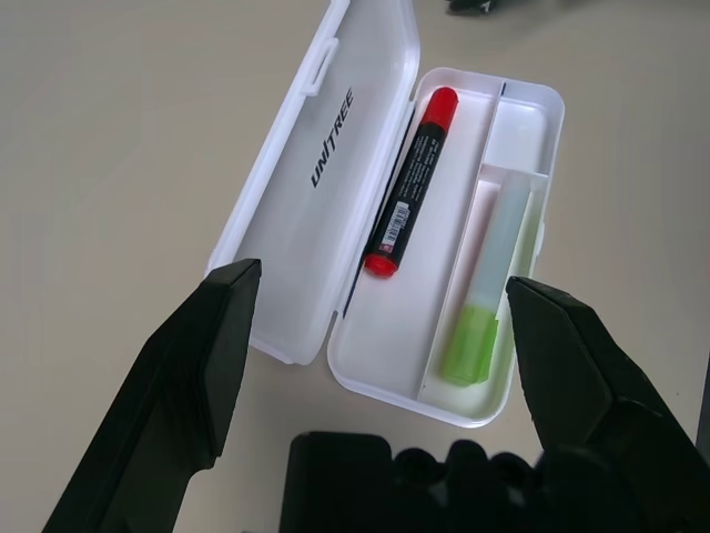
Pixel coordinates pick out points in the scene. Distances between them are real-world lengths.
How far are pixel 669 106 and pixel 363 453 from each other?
0.960 feet

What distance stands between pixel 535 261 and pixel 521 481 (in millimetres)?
183

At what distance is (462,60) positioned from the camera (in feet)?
0.93

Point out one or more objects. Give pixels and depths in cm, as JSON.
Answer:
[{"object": "red marker", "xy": [411, 183], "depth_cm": 23.6}]

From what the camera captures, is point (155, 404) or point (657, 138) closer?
point (155, 404)

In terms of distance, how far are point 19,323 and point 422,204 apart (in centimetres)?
23.7

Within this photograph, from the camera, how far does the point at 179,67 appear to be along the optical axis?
1.012ft

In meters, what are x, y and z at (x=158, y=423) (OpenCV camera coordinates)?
(-0.031, 0.025, 0.070)

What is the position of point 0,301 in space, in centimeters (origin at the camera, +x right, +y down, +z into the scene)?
(-20.6, 1.9, 25.3)

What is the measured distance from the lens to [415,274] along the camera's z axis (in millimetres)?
228

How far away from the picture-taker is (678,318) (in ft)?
0.69

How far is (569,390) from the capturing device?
8.8 cm

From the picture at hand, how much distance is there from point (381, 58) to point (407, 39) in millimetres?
33

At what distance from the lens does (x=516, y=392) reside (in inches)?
8.05

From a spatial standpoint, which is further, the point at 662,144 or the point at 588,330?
the point at 662,144

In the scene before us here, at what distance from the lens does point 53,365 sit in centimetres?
23.4

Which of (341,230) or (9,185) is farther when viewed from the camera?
(9,185)

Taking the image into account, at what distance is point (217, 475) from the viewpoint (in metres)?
0.20
